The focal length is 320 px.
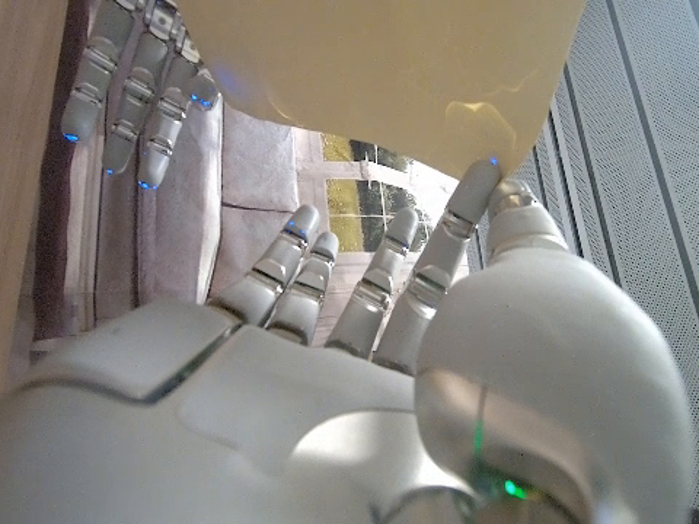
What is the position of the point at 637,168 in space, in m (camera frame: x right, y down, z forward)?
(1.054, -0.318, 1.102)

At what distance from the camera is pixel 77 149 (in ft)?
1.749

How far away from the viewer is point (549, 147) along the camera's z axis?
1.384 meters

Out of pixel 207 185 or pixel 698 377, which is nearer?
pixel 207 185

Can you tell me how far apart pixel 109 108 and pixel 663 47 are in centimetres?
163.0

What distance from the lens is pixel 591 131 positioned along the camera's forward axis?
124.1 centimetres

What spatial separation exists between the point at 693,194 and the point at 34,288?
5.429 feet

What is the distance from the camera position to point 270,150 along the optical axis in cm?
67.3

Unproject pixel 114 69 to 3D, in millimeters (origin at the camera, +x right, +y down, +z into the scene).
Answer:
(-154, -117, 233)

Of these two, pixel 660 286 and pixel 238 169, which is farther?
pixel 660 286

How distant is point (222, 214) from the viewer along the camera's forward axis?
0.598 metres

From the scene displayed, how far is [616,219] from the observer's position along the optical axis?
1148 mm

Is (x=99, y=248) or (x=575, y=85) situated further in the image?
(x=575, y=85)

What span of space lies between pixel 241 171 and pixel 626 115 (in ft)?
4.548

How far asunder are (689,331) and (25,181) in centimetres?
162.0

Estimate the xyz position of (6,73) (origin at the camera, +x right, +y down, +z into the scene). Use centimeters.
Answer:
(-38.2, -19.5, 40.9)

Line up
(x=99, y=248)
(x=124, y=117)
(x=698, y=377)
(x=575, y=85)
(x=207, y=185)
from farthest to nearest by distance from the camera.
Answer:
(x=575, y=85) → (x=698, y=377) → (x=207, y=185) → (x=99, y=248) → (x=124, y=117)

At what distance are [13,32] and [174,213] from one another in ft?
0.789

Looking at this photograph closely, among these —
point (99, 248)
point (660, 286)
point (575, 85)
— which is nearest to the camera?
point (99, 248)

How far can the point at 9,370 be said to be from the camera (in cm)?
44.1

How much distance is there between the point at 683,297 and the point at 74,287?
156.3 cm

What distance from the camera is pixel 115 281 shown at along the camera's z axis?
50.7 cm

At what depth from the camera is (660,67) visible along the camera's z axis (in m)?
1.061
